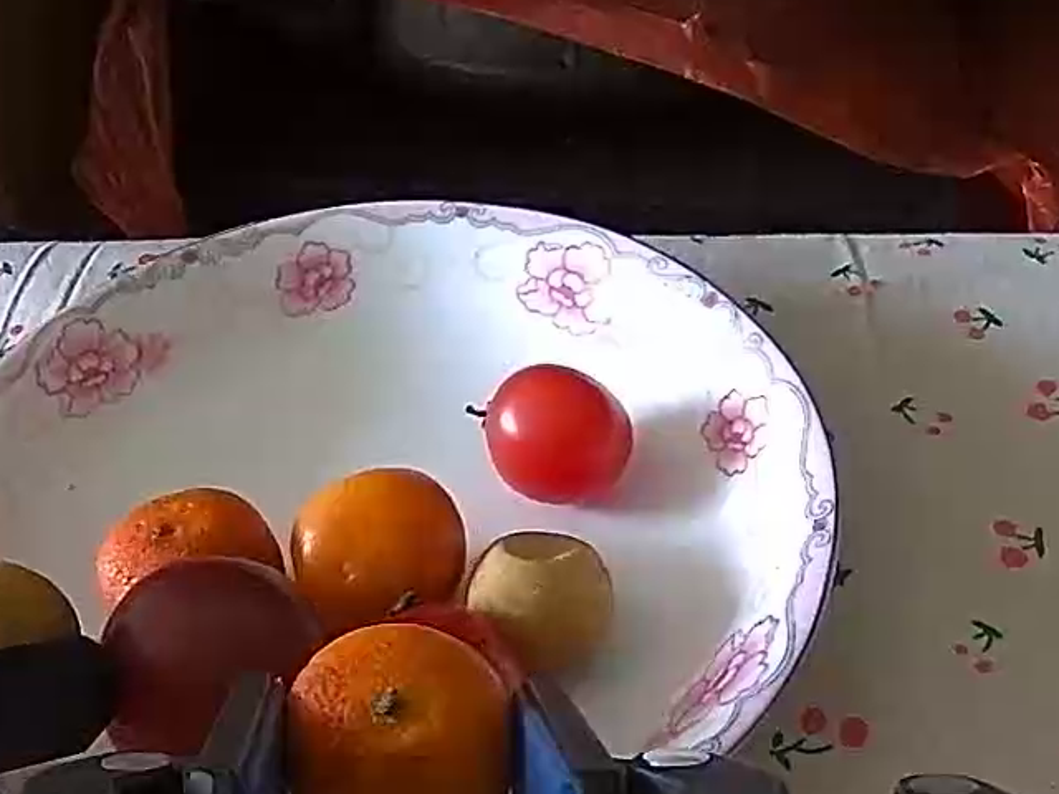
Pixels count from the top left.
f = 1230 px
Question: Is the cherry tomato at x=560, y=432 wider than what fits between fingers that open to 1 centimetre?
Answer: yes

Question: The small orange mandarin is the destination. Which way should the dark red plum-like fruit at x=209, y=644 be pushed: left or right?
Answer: right

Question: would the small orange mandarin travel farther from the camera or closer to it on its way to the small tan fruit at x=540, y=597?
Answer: farther

